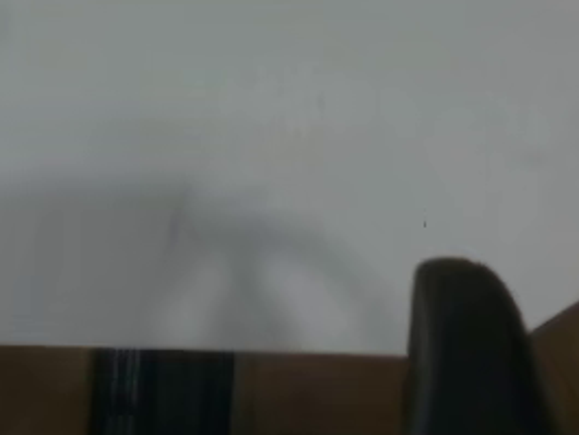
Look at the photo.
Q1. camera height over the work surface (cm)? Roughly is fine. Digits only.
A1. 41

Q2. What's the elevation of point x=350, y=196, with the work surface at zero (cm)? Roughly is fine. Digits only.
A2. 0

